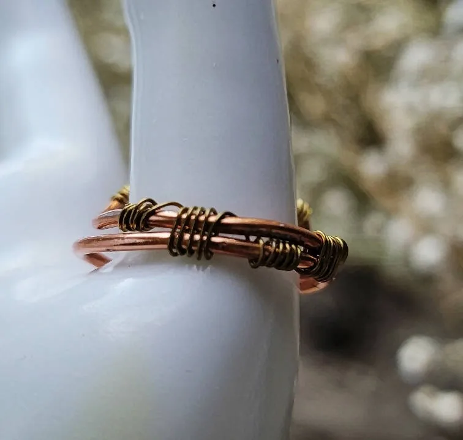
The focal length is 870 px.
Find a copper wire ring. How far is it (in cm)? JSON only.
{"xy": [215, 238], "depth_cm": 6.8}
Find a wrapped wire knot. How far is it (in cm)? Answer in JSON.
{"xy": [140, 215], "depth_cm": 6.9}
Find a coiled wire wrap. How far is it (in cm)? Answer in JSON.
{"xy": [193, 229], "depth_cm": 6.8}
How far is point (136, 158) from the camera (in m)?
0.074
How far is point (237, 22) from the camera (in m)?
0.072
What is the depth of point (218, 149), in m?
0.071
